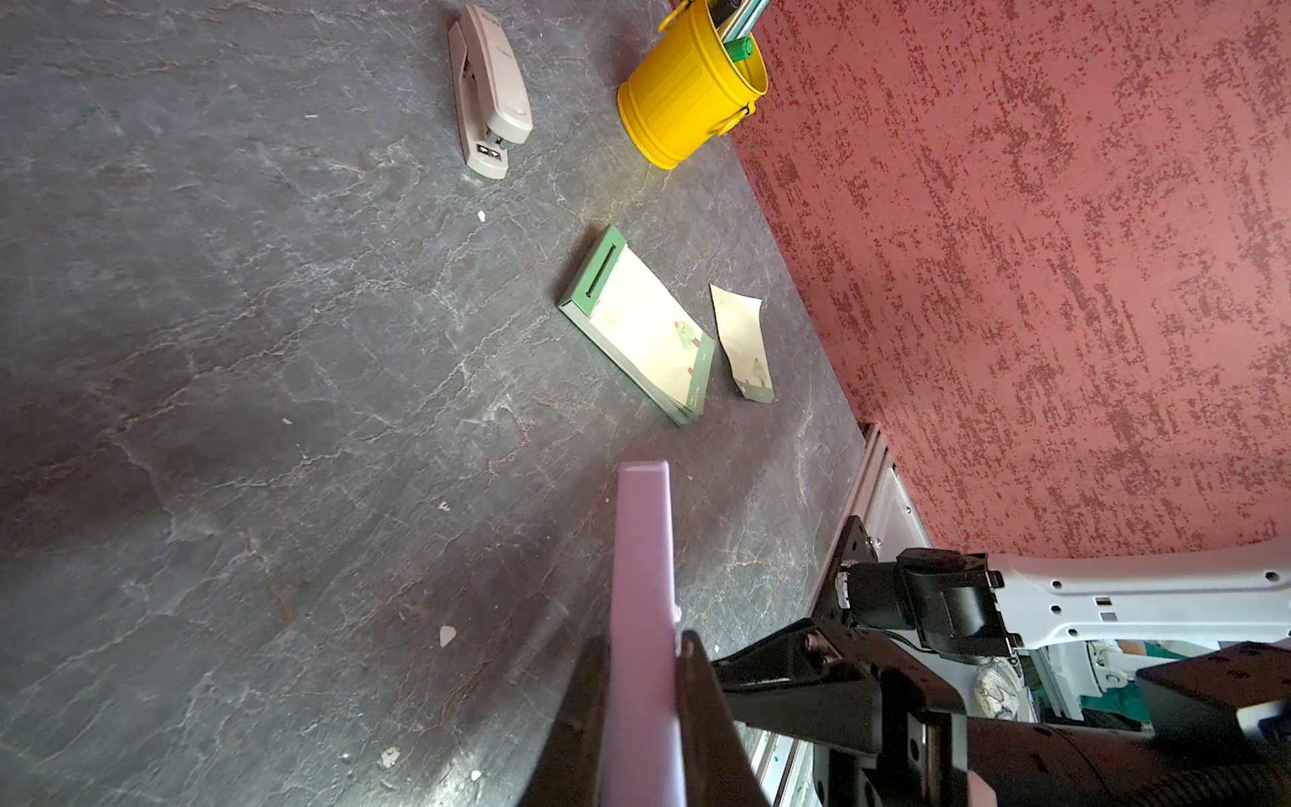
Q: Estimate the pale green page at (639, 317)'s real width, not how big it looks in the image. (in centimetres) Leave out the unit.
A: 10.6
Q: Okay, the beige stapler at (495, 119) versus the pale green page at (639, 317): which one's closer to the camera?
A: beige stapler
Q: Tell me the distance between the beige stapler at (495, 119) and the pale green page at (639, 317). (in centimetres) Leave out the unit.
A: 16.2
